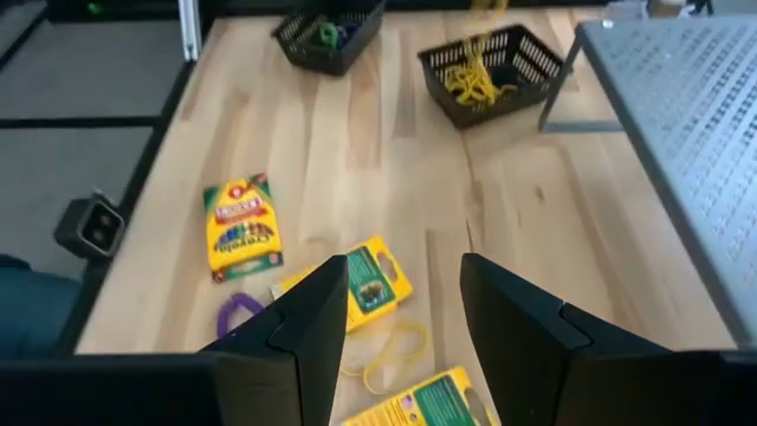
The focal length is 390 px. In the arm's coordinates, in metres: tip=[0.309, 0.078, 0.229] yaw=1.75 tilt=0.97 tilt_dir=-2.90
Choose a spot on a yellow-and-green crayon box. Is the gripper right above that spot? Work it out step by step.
Yellow-and-green crayon box: pixel (380, 284)
Where the gripper would land: (417, 404)
Gap right in the image ≈ -0.029 m
Gap up in the image ≈ 0.100 m
Image right, in the arm's axes = (cos(yaw), sin(yaw)) = (cos(1.75), sin(1.75)) = (-0.178, 0.984)
Image up, in the arm's axes = (-sin(yaw), cos(yaw)) = (-0.984, -0.178)
Move = gap right × image right + gap up × image up = -0.029 × (-0.178, 0.984) + 0.100 × (-0.984, -0.178) = (-0.093, -0.046) m
Goal = tip + move = (0.309, 0.078) + (-0.093, -0.046) = (0.216, 0.032) m
Distance to move = √((-0.093)² + (-0.046)²) = 0.104 m
Lined up (within 0.02 m)? 0.104 ≥ 0.02, so no
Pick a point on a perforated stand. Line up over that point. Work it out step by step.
Perforated stand: pixel (674, 65)
Where the gripper would land: (417, 404)
Gap right in the image ≈ 0.229 m
Gap up in the image ≈ 0.237 m
Image right, in the arm's axes = (cos(yaw), sin(yaw)) = (cos(1.75), sin(1.75)) = (-0.178, 0.984)
Image up, in the arm's axes = (-sin(yaw), cos(yaw)) = (-0.984, -0.178)
Move = gap right × image right + gap up × image up = 0.229 × (-0.178, 0.984) + 0.237 × (-0.984, -0.178) = (-0.274, 0.183) m
Goal = tip + move = (0.309, 0.078) + (-0.274, 0.183) = (0.035, 0.261) m
Distance to move = √((-0.274)² + 0.183²) = 0.329 m
Already lined up (within 0.02 m)? 0.329 ≥ 0.02, so no
